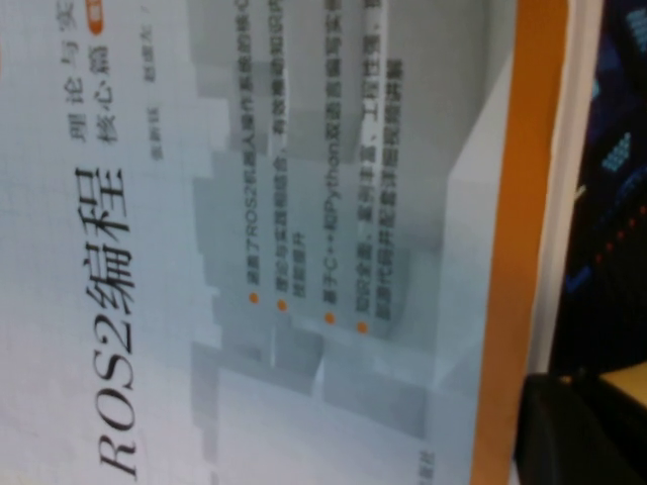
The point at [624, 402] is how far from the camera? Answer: roughly 10.1 centimeters
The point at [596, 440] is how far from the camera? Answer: roughly 9.0 centimeters
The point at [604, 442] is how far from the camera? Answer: roughly 8.9 centimeters
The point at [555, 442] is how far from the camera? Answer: roughly 9.2 centimeters
